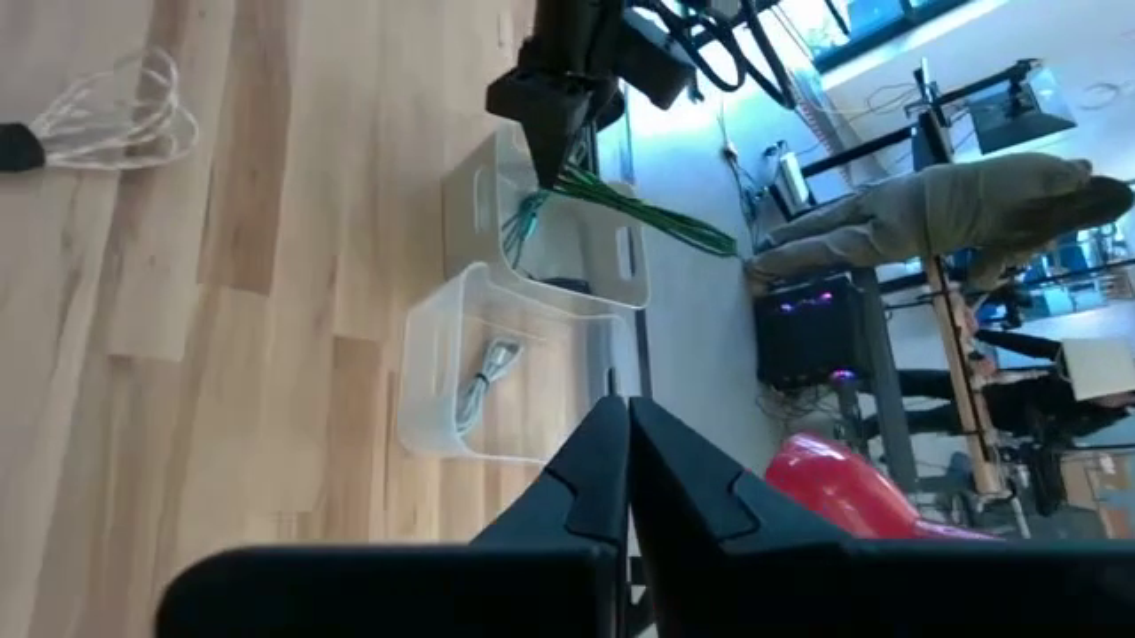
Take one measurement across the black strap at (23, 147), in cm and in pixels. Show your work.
Physical span: about 2.3 cm
Edge pixels: (23, 124), (23, 171)
Span in pixels = 171 - 124 = 47 px
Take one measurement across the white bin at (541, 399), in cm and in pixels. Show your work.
Physical span: about 20.1 cm
Edge pixels: (405, 355), (626, 375)
Span in pixels = sqrt((626 - 405)^2 + (375 - 355)^2) = 222 px
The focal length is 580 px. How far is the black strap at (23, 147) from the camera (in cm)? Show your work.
Depth = focal length * physical span / span in pixels = 580 * 2.3 / 47 = 28.4 cm
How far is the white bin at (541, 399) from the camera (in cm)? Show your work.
Depth = focal length * physical span / span in pixels = 580 * 20.1 / 222 = 52.5 cm
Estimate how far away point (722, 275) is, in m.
2.850
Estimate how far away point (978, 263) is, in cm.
235.8
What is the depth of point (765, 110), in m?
3.953
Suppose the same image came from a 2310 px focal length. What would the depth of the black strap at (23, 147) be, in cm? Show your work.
Depth = focal length * physical span / span in pixels = 2310 * 2.3 / 47 = 113.0 cm
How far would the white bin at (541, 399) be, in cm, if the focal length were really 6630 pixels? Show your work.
Depth = focal length * physical span / span in pixels = 6630 * 20.1 / 222 = 600.3 cm
